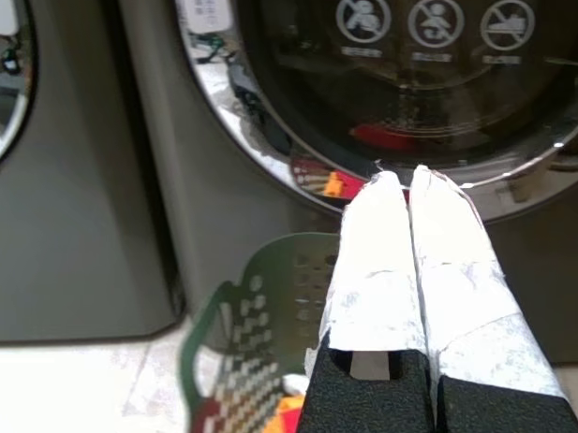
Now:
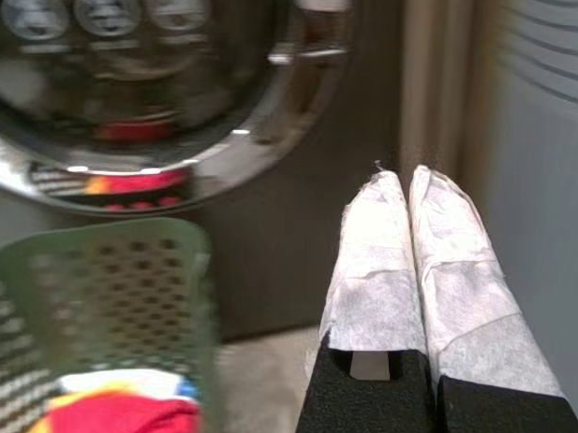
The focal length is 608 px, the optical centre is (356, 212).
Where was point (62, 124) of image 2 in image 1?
[352, 129]
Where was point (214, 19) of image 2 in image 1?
[530, 42]
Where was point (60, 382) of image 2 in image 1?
[284, 380]
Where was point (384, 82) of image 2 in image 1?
out of view
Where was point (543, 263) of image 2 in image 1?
out of view
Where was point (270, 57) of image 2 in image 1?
out of view
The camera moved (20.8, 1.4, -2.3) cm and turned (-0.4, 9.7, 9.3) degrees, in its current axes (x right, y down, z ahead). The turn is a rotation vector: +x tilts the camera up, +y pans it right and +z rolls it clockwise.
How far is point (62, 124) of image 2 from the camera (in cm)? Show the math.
Match in image 1: (352, 129)
Lens distortion: small
Without the rotation = (352, 129) rotated by (0.4, -9.7, -9.3) degrees = (234, 133)
Parallax in x = 234 − 62 = 172 px
Pixels from centre = 234 − 356 = -122 px
Depth = (focal length × move right − pixels from centre × move ahead) ÷ parallax = (608 × 20.8 − (-122) × (-2.3)) ÷ 172 = (12646.4 − 280.6) ÷ 172 = 12365.8 ÷ 172 = 71.9 cm
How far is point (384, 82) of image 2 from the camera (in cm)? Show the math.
Match in image 1: out of view, so can't triangulate
Depth ≈ 77.5 cm
